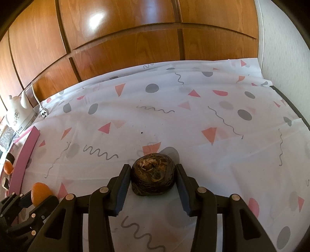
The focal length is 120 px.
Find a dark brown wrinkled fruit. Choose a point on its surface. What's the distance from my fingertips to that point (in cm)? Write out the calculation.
Where the fingertips would meet: at (153, 168), depth ≈ 12.9 cm
Dark brown wrinkled fruit: at (153, 178), depth ≈ 9.8 cm
Forward = object depth - fingertip depth = 9.8 - 12.9 = -3.1 cm
Right of the fingertips ≈ 0.0 cm
Down from the fingertips ≈ 0.1 cm
Total distance = √(forward² + right² + down²) = √((-3.1)² + 0.0² + 0.1²) = 3.1 cm
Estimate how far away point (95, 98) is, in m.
0.244
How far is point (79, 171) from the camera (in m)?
0.134
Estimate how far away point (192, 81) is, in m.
0.230
